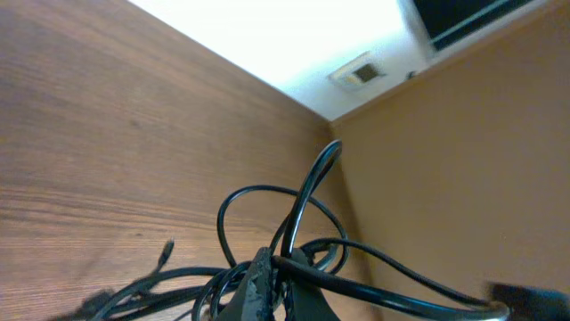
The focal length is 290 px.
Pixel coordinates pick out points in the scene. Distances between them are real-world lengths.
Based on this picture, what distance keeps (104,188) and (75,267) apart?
0.326 feet

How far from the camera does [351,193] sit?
3.165 ft

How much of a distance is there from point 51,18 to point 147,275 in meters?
0.379

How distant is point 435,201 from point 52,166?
0.841 m

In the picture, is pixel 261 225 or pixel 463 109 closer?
pixel 261 225

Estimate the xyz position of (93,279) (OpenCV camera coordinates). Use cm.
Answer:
(-21.8, 13.4, 32.4)

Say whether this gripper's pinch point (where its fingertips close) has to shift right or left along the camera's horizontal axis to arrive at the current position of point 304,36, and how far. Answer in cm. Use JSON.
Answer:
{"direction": "right", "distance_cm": 4.4}

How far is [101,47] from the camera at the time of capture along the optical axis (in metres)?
0.444

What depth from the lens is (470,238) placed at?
28.88 inches

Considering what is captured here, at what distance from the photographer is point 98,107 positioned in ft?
1.327

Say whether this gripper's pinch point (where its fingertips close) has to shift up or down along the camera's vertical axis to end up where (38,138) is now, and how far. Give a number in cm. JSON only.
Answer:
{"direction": "up", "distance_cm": 6.0}

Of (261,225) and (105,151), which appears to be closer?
(105,151)

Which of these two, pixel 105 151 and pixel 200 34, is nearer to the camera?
pixel 105 151

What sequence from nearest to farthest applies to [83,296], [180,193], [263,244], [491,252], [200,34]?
1. [83,296]
2. [180,193]
3. [263,244]
4. [200,34]
5. [491,252]

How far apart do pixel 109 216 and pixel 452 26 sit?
937 mm

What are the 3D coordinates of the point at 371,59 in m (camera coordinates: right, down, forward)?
(0.238, -0.281, 0.796)

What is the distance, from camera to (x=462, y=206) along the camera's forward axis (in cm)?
76.0

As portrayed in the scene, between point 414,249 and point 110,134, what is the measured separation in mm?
784

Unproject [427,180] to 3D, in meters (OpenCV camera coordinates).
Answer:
(0.407, 0.056, 0.829)

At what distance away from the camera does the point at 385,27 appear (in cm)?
70.3

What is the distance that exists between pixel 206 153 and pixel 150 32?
9.91 inches

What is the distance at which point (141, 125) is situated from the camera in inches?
17.64

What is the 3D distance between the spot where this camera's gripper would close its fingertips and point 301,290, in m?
0.029

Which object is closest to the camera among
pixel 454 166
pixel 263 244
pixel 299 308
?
pixel 299 308

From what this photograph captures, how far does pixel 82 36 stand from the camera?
42.7 centimetres

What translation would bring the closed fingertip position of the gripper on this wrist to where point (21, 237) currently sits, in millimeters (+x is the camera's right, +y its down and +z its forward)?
(-267, 44, 196)

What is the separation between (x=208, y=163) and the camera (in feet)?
1.731
